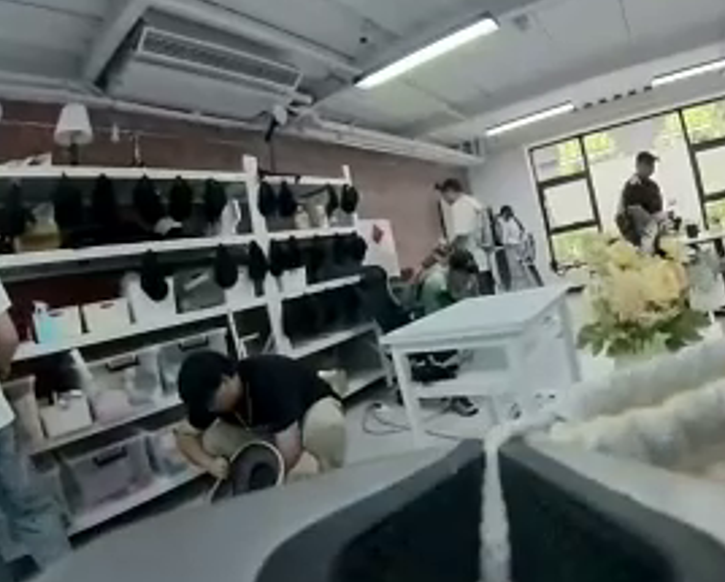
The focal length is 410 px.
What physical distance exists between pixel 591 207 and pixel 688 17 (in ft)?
8.178

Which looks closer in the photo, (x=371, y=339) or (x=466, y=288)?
(x=466, y=288)

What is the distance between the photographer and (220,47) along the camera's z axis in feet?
8.304

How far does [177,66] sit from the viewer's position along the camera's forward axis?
8.155 ft

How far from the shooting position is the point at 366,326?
366.8 centimetres

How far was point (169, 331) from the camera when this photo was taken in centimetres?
253.9

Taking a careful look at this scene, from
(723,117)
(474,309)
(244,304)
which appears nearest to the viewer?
(474,309)

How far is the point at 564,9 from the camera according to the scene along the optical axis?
8.571 ft

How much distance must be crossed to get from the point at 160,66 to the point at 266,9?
798mm

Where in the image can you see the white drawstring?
[496,515]

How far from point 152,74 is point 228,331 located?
1.760 metres

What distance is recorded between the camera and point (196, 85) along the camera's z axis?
9.166 feet

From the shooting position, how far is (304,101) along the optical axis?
361.9 cm

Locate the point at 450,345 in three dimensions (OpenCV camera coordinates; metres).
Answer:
(0.313, 0.203, 1.472)

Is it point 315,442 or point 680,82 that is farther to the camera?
point 680,82

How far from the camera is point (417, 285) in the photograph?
304.3 cm

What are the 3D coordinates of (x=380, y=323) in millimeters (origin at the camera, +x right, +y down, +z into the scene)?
(142, 277, 3515)

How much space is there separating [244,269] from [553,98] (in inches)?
155.20
